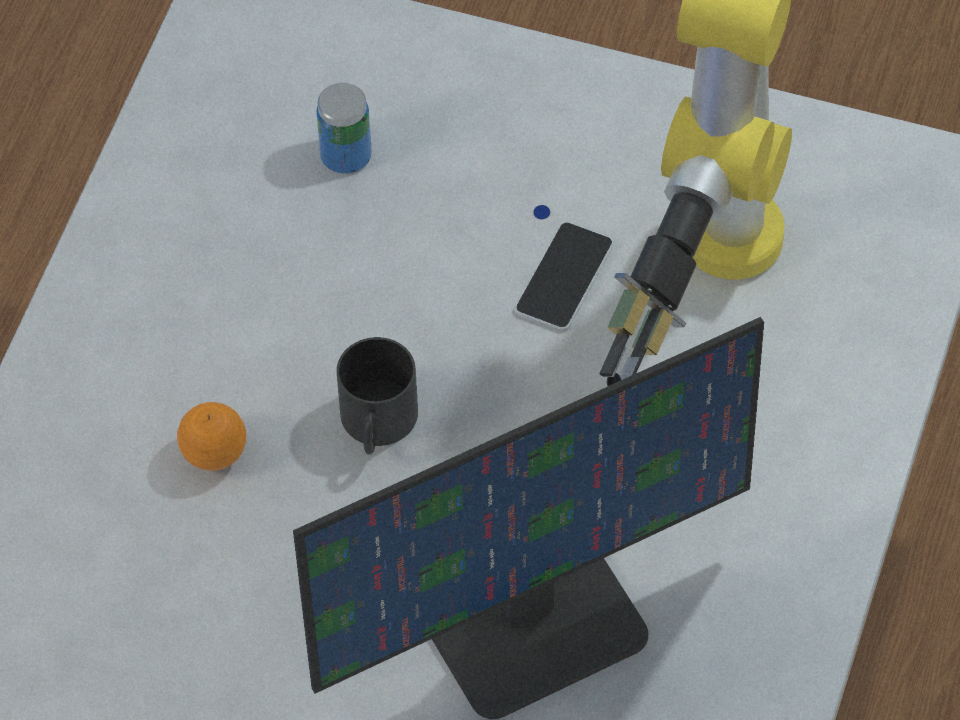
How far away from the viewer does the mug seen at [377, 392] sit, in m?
4.28 m

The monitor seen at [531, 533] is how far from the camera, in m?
3.93 m

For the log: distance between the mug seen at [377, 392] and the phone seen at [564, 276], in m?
0.27 m

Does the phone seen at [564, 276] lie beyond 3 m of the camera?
yes

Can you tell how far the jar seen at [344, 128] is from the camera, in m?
4.39 m

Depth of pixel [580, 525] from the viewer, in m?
3.97 m

